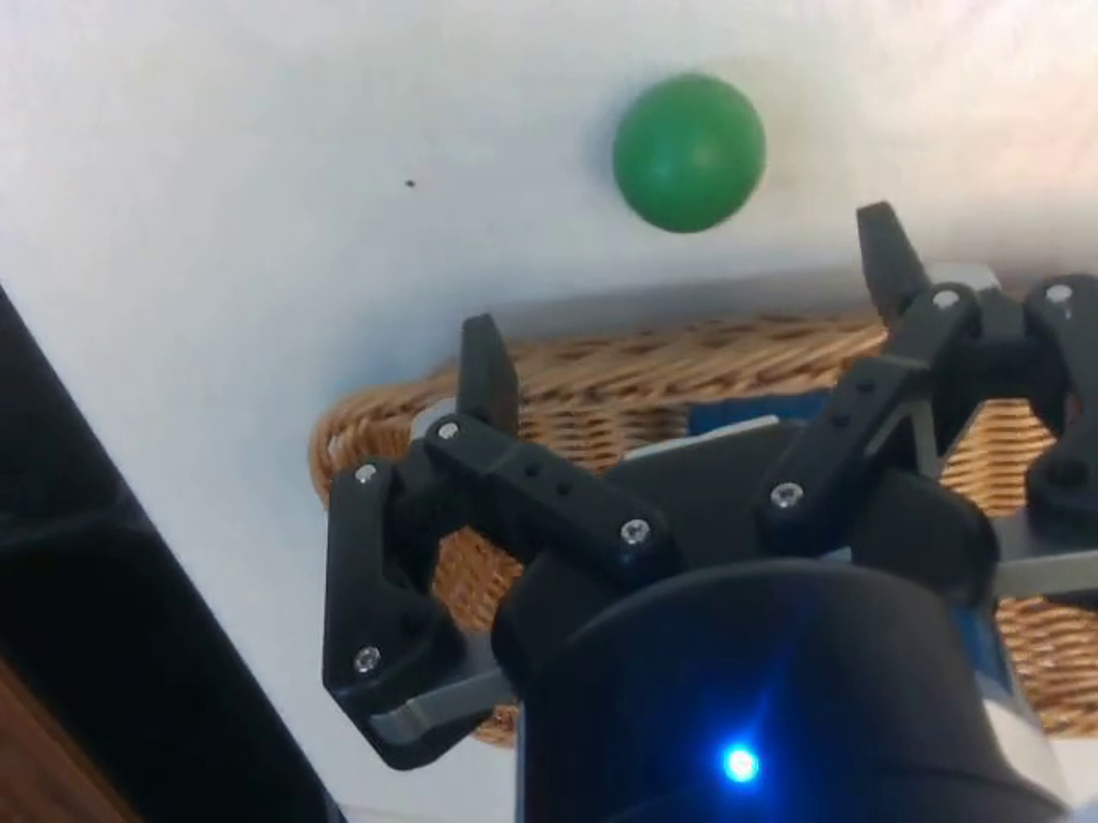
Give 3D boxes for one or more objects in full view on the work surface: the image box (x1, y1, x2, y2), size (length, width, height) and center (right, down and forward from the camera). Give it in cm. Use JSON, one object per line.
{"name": "green ball", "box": [612, 74, 765, 233], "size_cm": [3.9, 3.9, 3.6], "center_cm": [4.0, -7.8, 30.4]}

